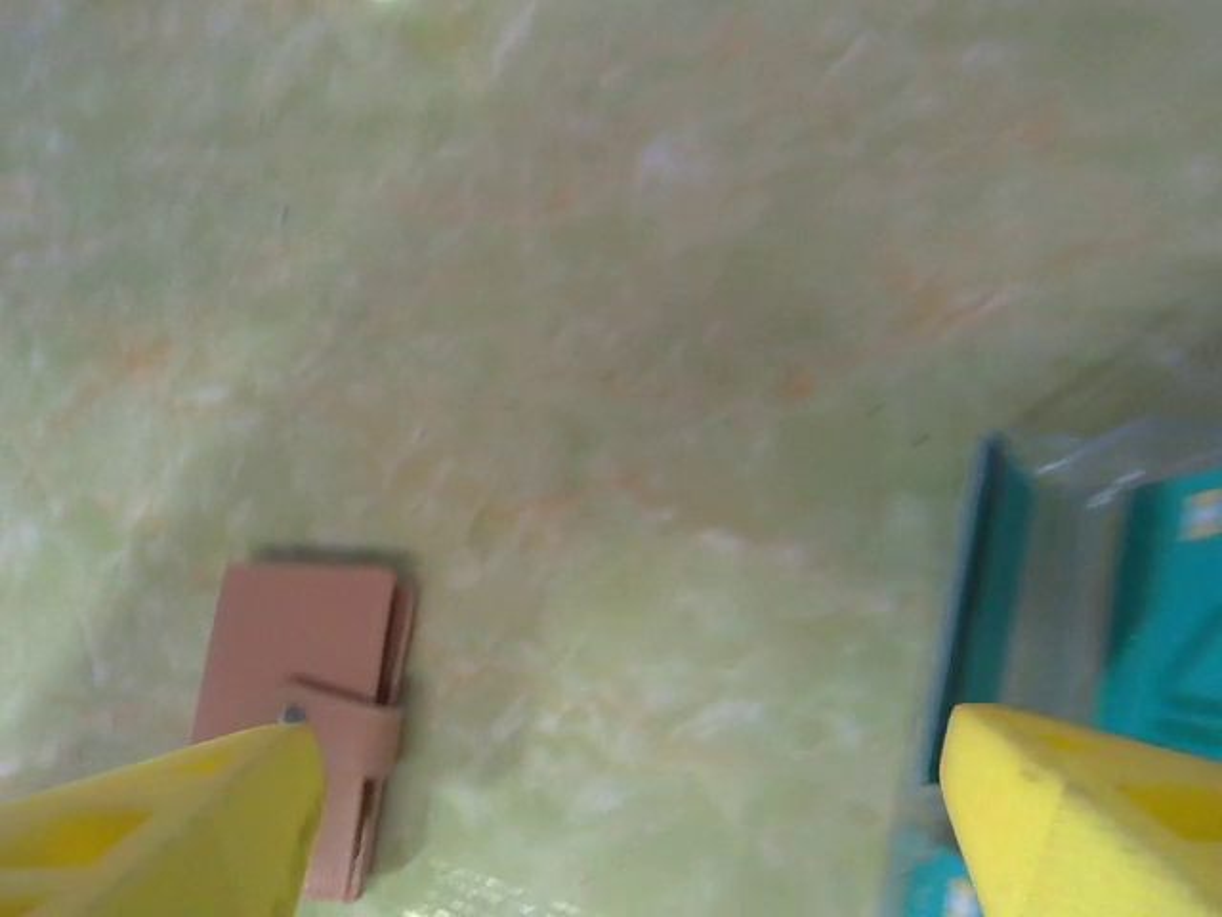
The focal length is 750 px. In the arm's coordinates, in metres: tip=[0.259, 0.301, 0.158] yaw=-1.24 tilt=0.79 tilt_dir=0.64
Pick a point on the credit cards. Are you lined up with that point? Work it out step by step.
Credit cards: pixel (1125, 593)
Going straight down, the gripper lands at: (770, 715)
Gap right in the picture ~ 0.093 m
Gap up in the picture ~ 0.027 m
Picture right, in the arm's axes = (cos(yaw), sin(yaw)) = (cos(-1.24), sin(-1.24)) = (0.325, -0.946)
Picture up, in the arm's axes = (-sin(yaw), cos(yaw)) = (0.946, 0.325)
Move = gap right * picture right + gap up * picture up = 0.093 * (0.325, -0.946) + 0.027 * (0.946, 0.325) = (0.056, -0.079) m
New position = tip + move = (0.259, 0.301) + (0.056, -0.079) = (0.315, 0.222) m
Length of the move = sqrt(0.056**2 + (-0.079)**2) = 0.097 m
Lined up (within 0.02 m)? 0.097 >= 0.02, so no
